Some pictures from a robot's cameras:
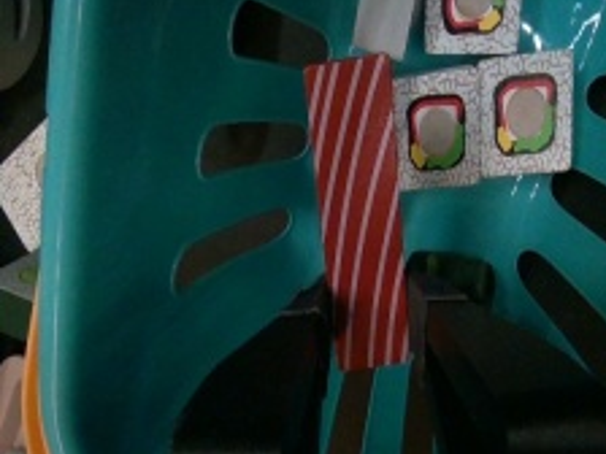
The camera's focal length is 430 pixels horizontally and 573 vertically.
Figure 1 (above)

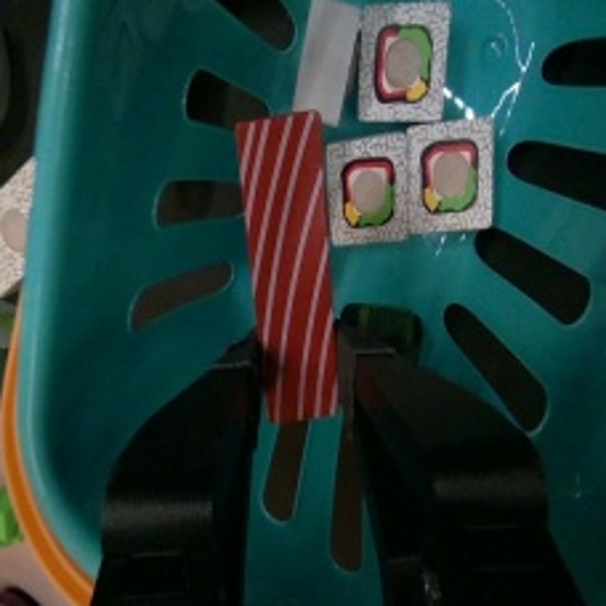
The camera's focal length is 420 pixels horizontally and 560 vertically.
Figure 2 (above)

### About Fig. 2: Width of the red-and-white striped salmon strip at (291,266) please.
2.3 centimeters

